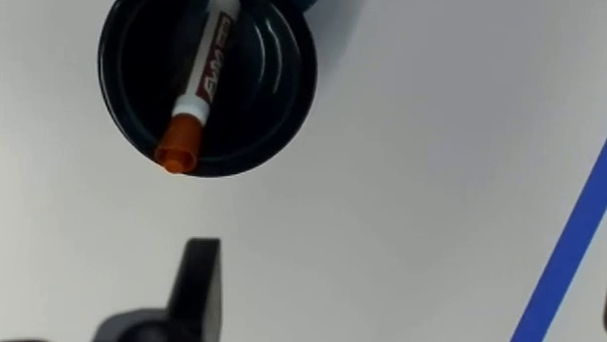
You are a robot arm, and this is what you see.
estimated depth of the cup at (292, 127):
13.8 inches
distance from camera to the spot at (210, 322):
5.4 inches
camera-to-marker at (206, 62) distance:
14.2 inches
estimated 3D distance, the marker at (206, 62) to the cup at (292, 127):
2.1 inches
the spot at (342, 280) distance from viewpoint:
18.8 inches
depth to the spot at (287, 185):
18.0 inches
straight-line distance the spot at (210, 322) to the spot at (342, 280):
13.6 inches
